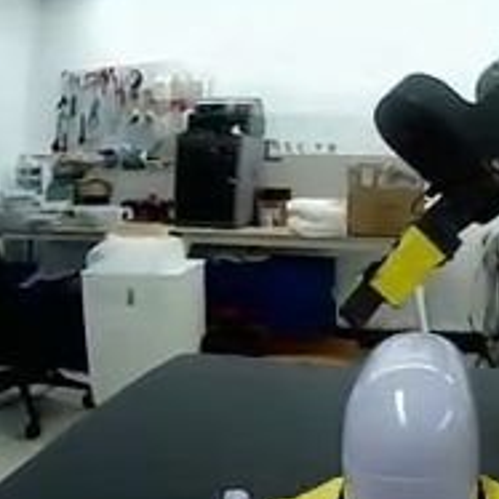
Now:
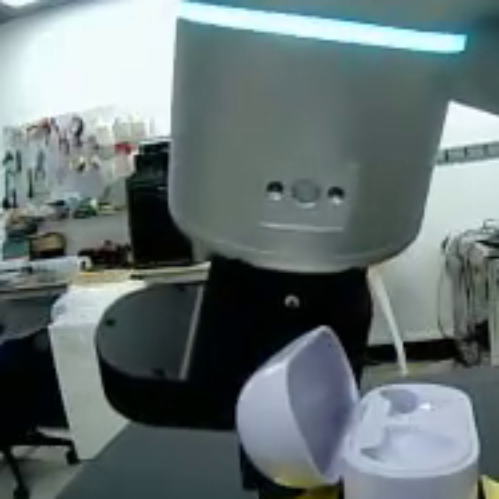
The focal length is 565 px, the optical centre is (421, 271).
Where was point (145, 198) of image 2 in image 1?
[194, 157]
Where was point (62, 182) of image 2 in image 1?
[114, 132]
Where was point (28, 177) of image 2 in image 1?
[80, 123]
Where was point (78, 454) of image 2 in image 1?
[94, 399]
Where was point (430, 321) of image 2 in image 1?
[461, 313]
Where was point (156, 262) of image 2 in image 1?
[196, 221]
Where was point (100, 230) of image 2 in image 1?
[146, 183]
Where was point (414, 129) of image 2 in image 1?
moved
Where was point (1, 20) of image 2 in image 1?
out of view
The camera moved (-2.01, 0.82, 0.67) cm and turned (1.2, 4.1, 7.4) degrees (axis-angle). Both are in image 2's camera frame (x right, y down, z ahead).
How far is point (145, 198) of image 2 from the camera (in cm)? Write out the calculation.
Match in image 1: (194, 157)
Lens distortion: too large to triangulate
Depth ≈ 253.9 cm
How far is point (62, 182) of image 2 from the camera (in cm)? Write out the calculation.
Match in image 1: (114, 132)
Lens distortion: too large to triangulate
Depth ≈ 293.9 cm
